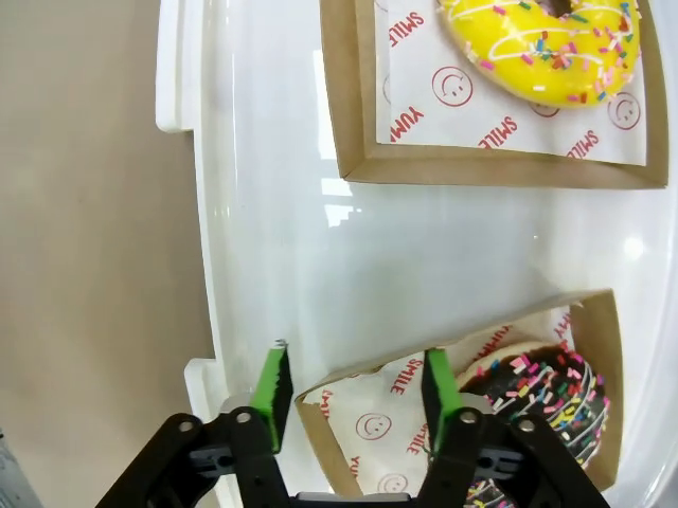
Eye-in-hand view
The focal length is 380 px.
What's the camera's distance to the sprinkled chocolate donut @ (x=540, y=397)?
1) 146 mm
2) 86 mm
1) 146 mm
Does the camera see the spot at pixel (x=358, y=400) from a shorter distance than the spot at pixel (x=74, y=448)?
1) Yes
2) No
1) Yes
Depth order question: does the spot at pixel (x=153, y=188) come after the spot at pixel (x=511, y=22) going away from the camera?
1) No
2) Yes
2) Yes
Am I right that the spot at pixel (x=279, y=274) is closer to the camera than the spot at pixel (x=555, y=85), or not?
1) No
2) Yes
1) No
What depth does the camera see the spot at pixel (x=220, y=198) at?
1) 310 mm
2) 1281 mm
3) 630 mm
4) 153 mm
4) 153 mm
